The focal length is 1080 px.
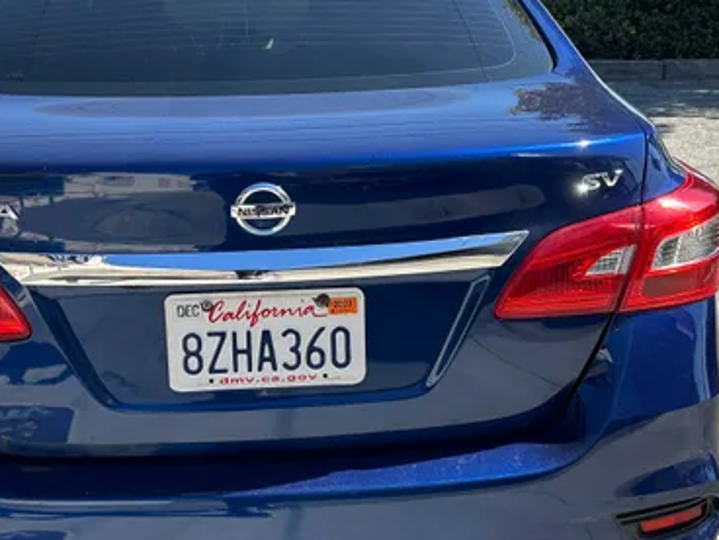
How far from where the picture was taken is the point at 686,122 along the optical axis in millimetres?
8527

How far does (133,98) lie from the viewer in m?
2.15

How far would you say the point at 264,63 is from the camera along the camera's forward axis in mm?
2377

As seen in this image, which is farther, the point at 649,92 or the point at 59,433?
the point at 649,92

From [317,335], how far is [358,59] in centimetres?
83

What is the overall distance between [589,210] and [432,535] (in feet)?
2.05

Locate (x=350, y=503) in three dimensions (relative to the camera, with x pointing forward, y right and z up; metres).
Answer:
(1.86, -0.02, -0.40)

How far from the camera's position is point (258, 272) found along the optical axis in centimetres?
178

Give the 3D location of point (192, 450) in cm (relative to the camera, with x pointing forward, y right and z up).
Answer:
(188, -29, -32)

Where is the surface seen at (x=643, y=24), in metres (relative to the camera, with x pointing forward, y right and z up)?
(10.53, 2.69, 2.33)

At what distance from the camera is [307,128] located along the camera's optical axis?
76.0 inches

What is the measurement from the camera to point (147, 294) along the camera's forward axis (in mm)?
1785

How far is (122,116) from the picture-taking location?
6.58ft

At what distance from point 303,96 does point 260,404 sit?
65 cm

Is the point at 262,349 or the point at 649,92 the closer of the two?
the point at 262,349

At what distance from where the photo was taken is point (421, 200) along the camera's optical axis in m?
1.82

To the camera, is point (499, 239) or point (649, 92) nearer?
point (499, 239)

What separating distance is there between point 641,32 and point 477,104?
29.5 ft

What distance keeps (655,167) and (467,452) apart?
0.62 meters

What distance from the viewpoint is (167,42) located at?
247 cm

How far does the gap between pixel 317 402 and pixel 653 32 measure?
9.46 meters
